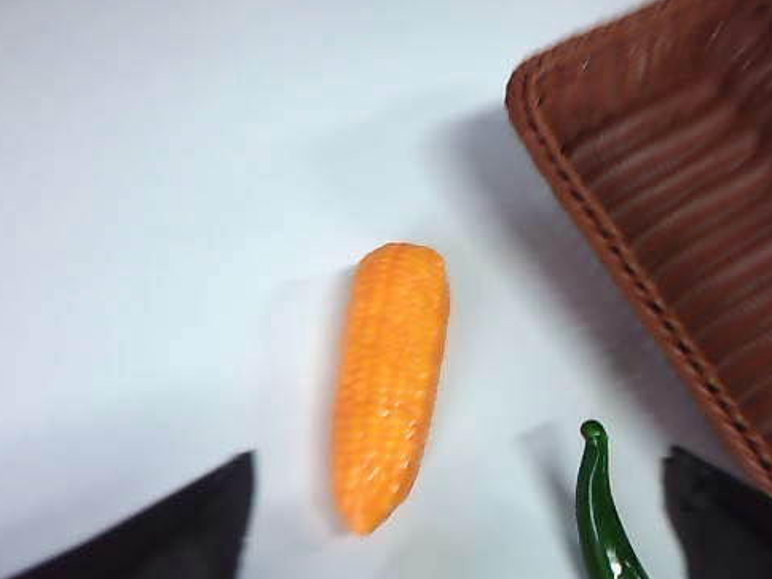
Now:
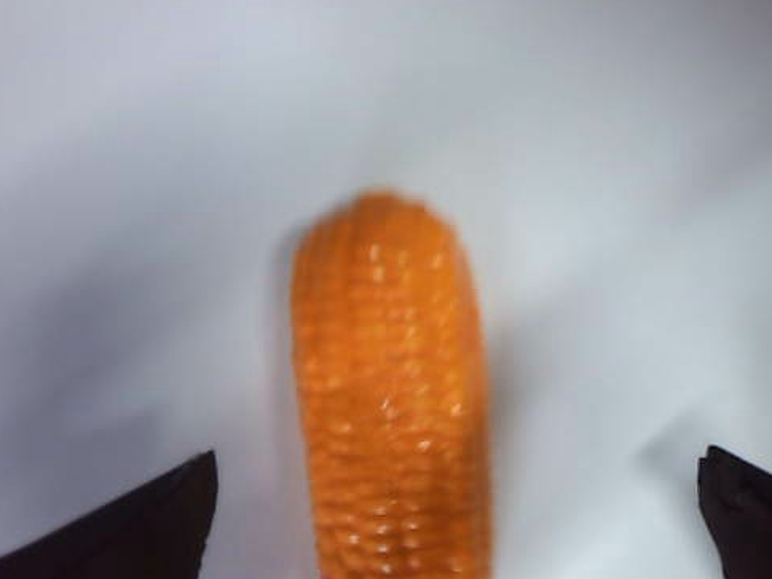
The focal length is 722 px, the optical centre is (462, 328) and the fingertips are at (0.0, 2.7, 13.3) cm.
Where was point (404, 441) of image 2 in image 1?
[402, 343]
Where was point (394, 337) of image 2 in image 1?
[409, 295]
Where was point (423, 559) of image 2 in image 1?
[399, 402]
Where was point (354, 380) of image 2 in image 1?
[384, 310]
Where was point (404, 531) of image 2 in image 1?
[392, 386]
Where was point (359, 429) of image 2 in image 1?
[380, 334]
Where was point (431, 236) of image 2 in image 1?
[435, 261]
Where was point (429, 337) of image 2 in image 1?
[427, 302]
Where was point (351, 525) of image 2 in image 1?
[363, 379]
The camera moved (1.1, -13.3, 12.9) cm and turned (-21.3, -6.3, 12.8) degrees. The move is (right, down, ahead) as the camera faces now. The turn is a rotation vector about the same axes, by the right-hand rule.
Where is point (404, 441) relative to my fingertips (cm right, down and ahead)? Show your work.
In image 1: (402, 343)
Lens distortion: small
Corrected for the turn = (402, 343) rotated by (21.3, 6.3, -12.8) degrees = (454, 71)
Disparity in y = 71 - 441 = -370 px
Pixels from centre = 71 - 328 = -257 px
Depth = (focal length · move down - pixels from centre · move ahead) / disparity = (722 · (-13.3) - (-257) · 12.9) / (-370) = (-9602.6 - (-3315.3)) / (-370) = -6287.3 / (-370) = 17.0 cm
Right of the camera = (x - centre x) · depth / focal length = (404 - 462) · 17.0 / 722 = -1.4 cm
Down from the camera = (y - centre y) · depth / focal length = (441 - 328) · 17.0 / 722 = 2.7 cm
Offset = (right, down, depth) - fingertips = (-1.4, 2.7, 17.0) - (0.0, 2.7, 13.3) = (-1.4, 0.0, 3.7) cm
Would closing now pinch that exact spot? no
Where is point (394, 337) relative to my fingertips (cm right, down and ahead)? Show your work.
In image 1: (409, 295)
Lens distortion: small
Corrected for the turn = (409, 295) rotated by (21.3, 6.3, -12.8) degrees = (449, 15)
Disparity in y = 15 - 337 = -322 px
Pixels from centre = 15 - 328 = -313 px
Depth = (focal length · move down - pixels from centre · move ahead) / disparity = (722 · (-13.3) - (-313) · 12.9) / (-322) = (-9602.6 - (-4037.7)) / (-322) = -5564.9 / (-322) = 17.3 cm
Right of the camera = (x - centre x) · depth / focal length = (394 - 462) · 17.3 / 722 = -1.6 cm
Down from the camera = (y - centre y) · depth / focal length = (337 - 328) · 17.3 / 722 = 0.2 cm
Offset = (right, down, depth) - fingertips = (-1.6, 0.2, 17.3) - (0.0, 2.7, 13.3) = (-1.6, -2.5, 4.0) cm
Would closing now pinch that exact spot? no
